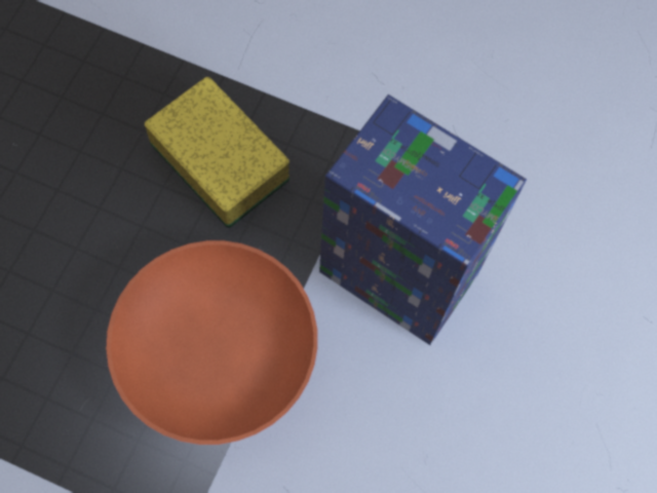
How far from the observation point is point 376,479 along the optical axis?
0.680 m

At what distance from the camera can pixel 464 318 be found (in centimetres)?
72.3

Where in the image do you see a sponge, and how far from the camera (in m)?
(218, 151), 0.726 m

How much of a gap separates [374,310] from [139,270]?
17.4 centimetres

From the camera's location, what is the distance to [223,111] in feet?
2.420

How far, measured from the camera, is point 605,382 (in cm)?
70.9

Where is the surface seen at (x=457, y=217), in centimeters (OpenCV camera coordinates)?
(7.3, -1.7, 56.8)

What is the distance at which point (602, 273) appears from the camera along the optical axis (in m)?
0.738

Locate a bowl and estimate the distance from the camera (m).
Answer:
(211, 342), 0.706 m

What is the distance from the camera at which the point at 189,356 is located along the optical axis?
0.702m

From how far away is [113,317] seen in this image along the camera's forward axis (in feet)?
2.245

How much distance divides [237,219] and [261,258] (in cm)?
4.8

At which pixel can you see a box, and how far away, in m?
(412, 217), 0.567 m

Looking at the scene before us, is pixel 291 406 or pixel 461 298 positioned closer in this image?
pixel 291 406

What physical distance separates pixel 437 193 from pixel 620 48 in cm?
32.0

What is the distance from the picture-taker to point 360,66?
0.795m

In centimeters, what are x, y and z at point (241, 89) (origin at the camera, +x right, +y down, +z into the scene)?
(-6.8, -12.3, 78.4)

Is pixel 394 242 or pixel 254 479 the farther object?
pixel 254 479

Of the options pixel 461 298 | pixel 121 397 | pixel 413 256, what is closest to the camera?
pixel 413 256

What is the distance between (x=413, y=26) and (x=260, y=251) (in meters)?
0.240
